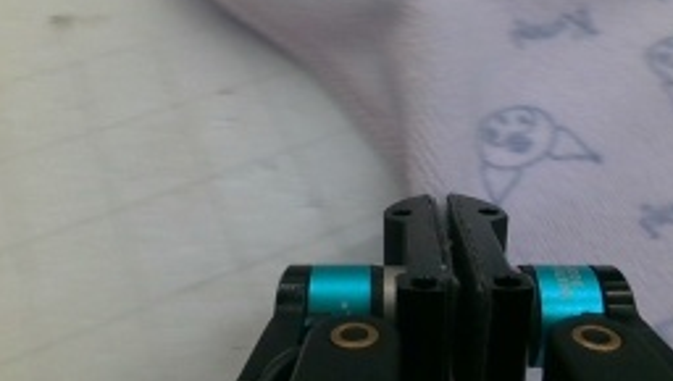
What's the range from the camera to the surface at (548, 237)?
The camera is 0.104 meters from the surface at (548, 237).
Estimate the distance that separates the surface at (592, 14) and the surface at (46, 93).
About 0.146 meters apart.
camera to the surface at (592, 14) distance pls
Depth: 0.159 meters.
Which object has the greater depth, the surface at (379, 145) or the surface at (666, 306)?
The surface at (379, 145) sits farther back.
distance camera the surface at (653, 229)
I'd say 0.106 meters.
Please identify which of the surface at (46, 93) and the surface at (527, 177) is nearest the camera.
The surface at (527, 177) is closer to the camera.
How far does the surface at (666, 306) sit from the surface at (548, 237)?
0.023 meters
